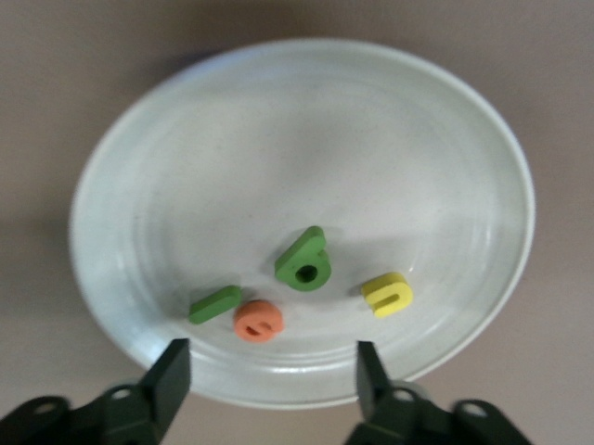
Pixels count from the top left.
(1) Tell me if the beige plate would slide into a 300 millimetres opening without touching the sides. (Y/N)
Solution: Y
